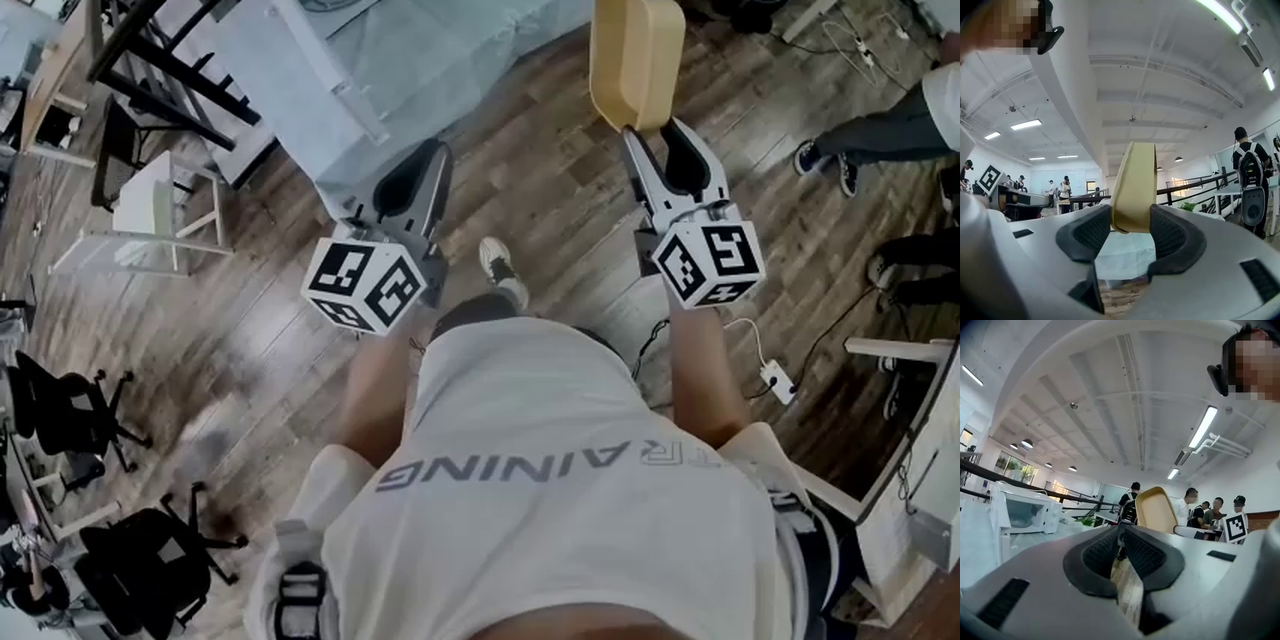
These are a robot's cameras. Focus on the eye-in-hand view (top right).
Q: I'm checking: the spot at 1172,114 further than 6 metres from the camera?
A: no
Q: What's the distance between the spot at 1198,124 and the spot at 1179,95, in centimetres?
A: 268.0 centimetres
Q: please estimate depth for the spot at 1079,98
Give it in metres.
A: 1.370 metres
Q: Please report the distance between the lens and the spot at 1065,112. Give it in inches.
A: 48.2 inches
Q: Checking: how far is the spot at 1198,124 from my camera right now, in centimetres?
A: 385.9 centimetres
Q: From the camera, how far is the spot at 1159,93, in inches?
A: 94.8 inches
